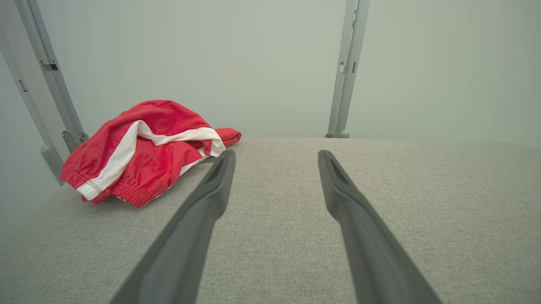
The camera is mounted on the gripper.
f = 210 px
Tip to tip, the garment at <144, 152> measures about 19.8 cm.
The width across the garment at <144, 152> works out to 12.9 cm.
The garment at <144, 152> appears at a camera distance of 29.6 cm.
